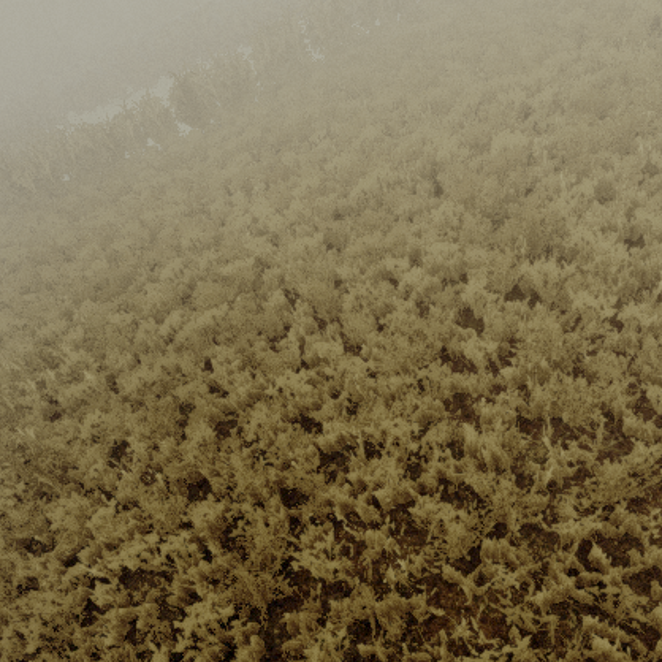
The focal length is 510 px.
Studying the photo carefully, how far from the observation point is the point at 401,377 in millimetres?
6349

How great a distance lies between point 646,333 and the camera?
618 cm

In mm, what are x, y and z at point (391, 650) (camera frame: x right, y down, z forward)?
(546, 2862, 4264)

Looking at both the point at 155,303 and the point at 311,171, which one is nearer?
the point at 155,303

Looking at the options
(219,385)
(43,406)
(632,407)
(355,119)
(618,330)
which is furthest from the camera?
(355,119)

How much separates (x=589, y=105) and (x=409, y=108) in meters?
4.08

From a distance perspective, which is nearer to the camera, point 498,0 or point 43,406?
point 43,406

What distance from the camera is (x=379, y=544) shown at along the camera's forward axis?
197 inches

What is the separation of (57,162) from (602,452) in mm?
23625

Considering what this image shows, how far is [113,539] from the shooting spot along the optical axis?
19.3 ft

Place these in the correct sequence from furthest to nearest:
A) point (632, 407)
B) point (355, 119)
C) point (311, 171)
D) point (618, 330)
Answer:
point (355, 119) > point (311, 171) > point (618, 330) > point (632, 407)

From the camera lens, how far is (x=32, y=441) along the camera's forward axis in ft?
25.3

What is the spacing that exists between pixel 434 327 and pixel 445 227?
2872 mm

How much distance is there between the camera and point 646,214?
7335mm

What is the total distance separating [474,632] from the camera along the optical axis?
168 inches

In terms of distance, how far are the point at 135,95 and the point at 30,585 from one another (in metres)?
33.6

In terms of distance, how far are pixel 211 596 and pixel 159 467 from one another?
2.81 metres

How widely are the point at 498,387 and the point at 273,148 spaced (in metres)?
11.4

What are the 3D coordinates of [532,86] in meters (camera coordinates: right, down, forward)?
(3.94, -4.75, 11.28)

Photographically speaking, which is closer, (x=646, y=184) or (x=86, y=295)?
(x=646, y=184)

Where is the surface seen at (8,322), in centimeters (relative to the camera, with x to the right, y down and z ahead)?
(-740, -19, 1111)

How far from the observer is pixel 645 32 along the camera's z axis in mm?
11554

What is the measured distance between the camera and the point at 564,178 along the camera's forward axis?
27.8 ft
